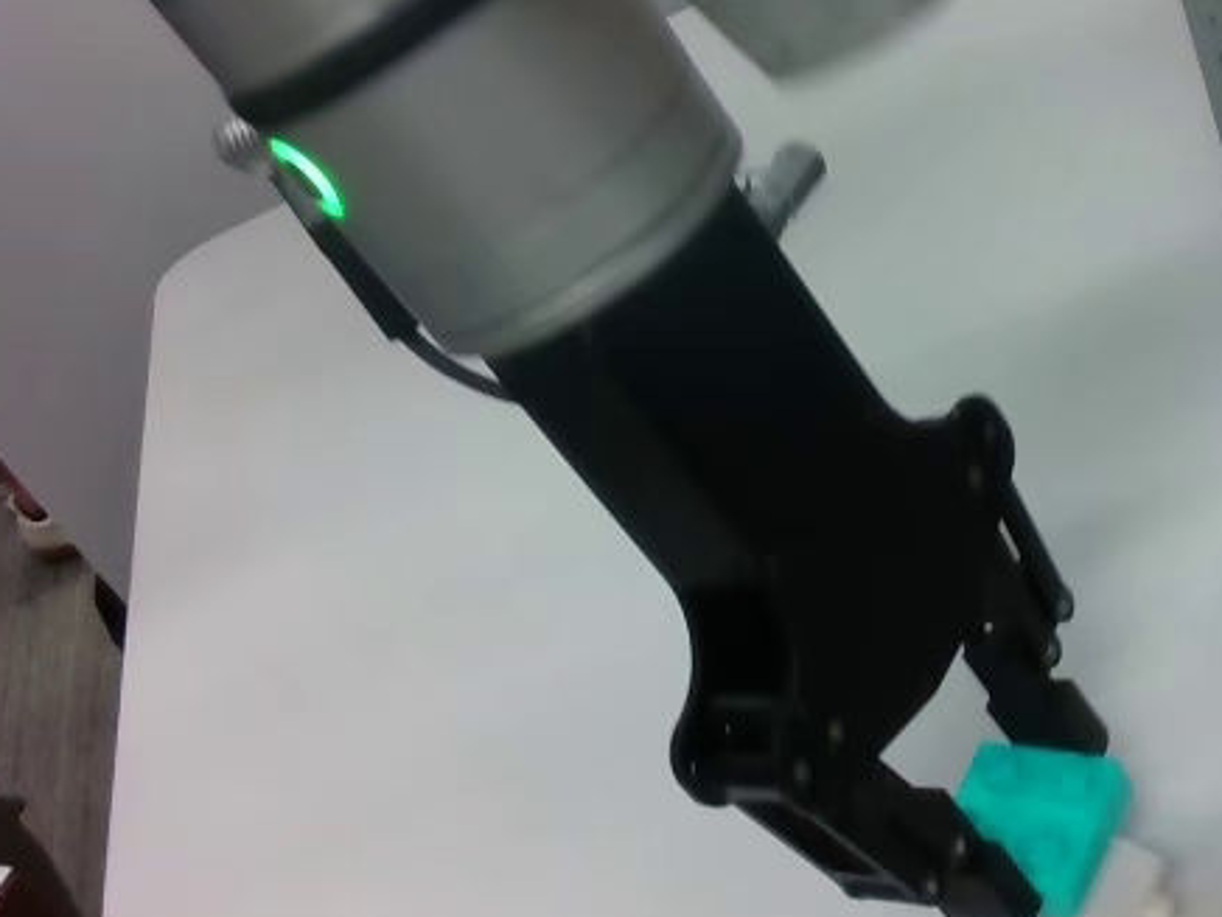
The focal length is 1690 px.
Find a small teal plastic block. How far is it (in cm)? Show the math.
Position in the image: (1049, 806)
Endpoints: (966, 779), (1105, 851)
Size in the image = sqrt((1105 - 966)^2 + (851 - 779)^2) = 157 px
True size: about 3.3 cm
Depth = focal length * true size / size in the image = 1690 * 3.3 / 157 = 35.5 cm
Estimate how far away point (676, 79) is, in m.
0.231
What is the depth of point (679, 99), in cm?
23.0
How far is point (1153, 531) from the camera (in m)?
0.401
